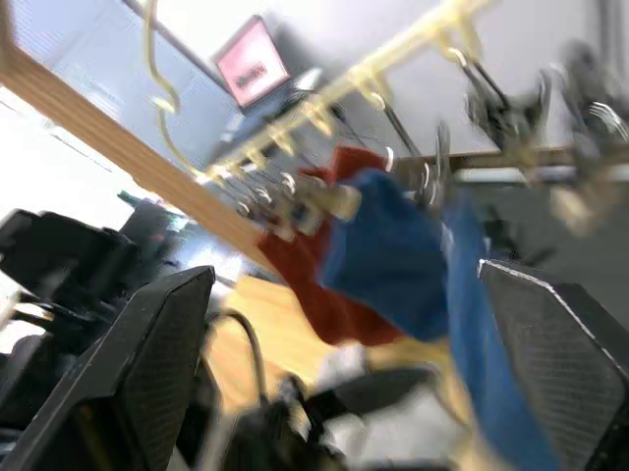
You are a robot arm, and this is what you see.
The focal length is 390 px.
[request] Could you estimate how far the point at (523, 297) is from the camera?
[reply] about 0.086 metres
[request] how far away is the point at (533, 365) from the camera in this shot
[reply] about 0.083 metres
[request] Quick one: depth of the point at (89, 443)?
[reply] about 0.059 metres
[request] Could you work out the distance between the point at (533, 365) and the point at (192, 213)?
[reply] about 0.506 metres
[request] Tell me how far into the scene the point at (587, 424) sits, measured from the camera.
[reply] about 0.067 metres
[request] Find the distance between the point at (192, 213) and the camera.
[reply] about 0.535 metres
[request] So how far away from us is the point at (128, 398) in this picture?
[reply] about 0.061 metres
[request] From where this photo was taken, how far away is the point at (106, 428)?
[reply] about 0.060 metres
